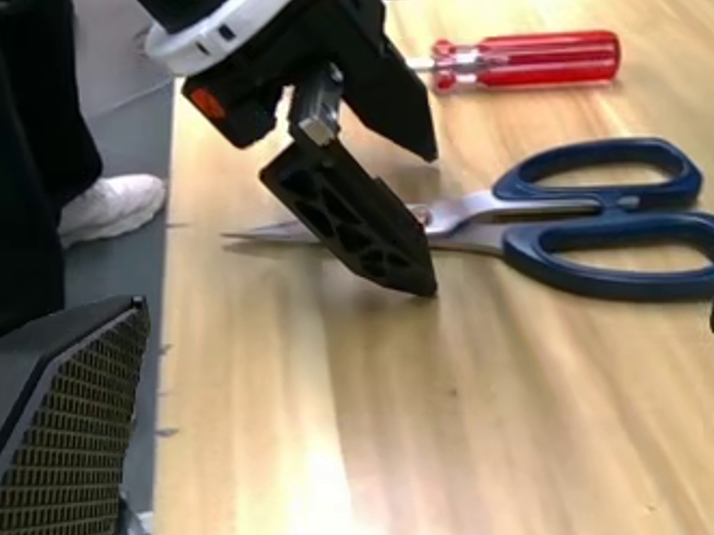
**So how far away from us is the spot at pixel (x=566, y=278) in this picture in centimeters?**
28.0 cm

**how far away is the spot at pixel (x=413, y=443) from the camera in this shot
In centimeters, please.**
24.5 cm

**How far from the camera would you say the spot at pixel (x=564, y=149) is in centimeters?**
33.2 cm

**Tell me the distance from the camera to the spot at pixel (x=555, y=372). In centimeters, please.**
26.0 cm

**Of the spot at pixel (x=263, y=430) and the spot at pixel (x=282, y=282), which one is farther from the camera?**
the spot at pixel (x=282, y=282)

